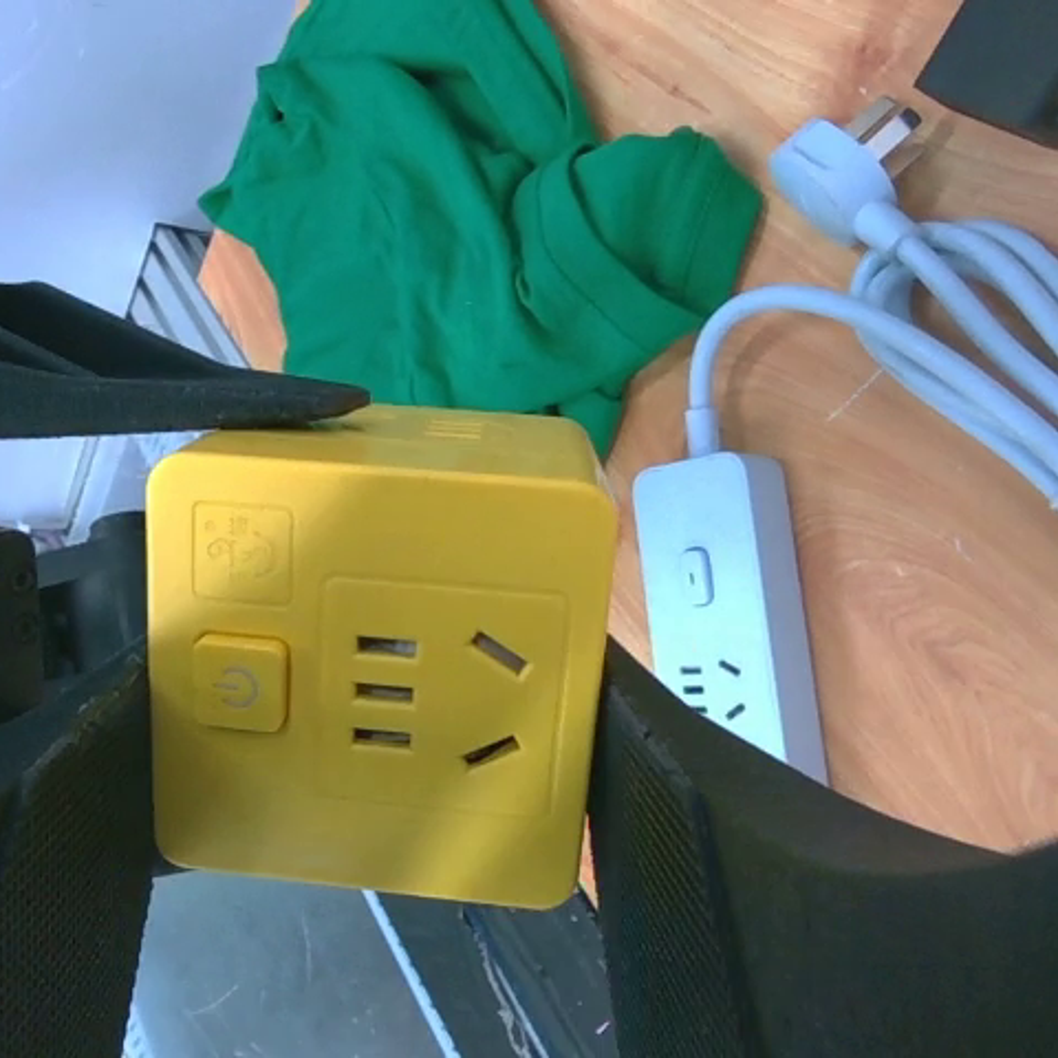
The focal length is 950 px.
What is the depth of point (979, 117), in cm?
24.3
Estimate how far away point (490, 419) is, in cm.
15.1
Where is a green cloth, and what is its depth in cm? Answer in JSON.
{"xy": [494, 254], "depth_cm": 35.0}
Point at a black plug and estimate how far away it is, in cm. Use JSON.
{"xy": [1028, 54], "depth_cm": 22.9}
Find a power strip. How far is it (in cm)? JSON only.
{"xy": [717, 541], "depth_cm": 29.7}
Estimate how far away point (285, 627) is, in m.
0.12
